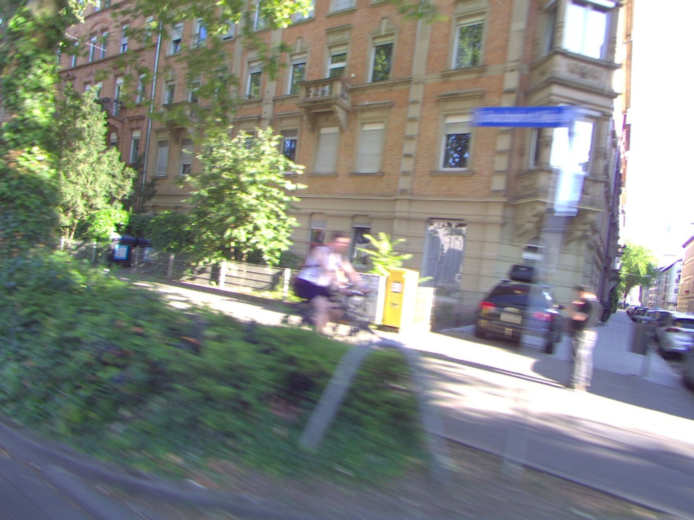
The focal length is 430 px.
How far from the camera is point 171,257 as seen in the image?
557 inches

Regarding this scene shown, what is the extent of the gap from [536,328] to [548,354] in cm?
689

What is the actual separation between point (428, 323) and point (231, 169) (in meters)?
7.09

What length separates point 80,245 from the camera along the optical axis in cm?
1813

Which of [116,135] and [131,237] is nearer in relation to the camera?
[131,237]

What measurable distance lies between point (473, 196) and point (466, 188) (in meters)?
0.44

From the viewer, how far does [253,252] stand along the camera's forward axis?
15232 millimetres

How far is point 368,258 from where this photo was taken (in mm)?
17120

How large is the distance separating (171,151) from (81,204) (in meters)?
6.50

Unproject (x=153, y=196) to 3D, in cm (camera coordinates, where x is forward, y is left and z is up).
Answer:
(2259, 1007, 316)

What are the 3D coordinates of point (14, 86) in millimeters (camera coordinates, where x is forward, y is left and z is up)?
(6304, 4783, 2400)

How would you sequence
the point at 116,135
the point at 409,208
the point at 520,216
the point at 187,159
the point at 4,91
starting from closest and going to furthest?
the point at 4,91 < the point at 520,216 < the point at 409,208 < the point at 187,159 < the point at 116,135

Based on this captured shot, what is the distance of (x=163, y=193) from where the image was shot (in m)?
24.9

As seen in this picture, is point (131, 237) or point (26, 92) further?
point (131, 237)

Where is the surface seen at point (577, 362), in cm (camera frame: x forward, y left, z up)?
(637, -349, -150)

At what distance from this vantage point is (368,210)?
56.8ft

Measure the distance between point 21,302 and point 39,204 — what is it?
2.91 m

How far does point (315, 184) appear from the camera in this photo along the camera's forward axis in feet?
62.0

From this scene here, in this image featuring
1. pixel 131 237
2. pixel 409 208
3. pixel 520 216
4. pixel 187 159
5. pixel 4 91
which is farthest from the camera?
pixel 187 159

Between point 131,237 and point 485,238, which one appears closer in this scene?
point 485,238

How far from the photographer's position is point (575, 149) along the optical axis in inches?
112

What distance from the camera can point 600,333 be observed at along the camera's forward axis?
679 inches

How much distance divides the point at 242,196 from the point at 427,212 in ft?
22.0
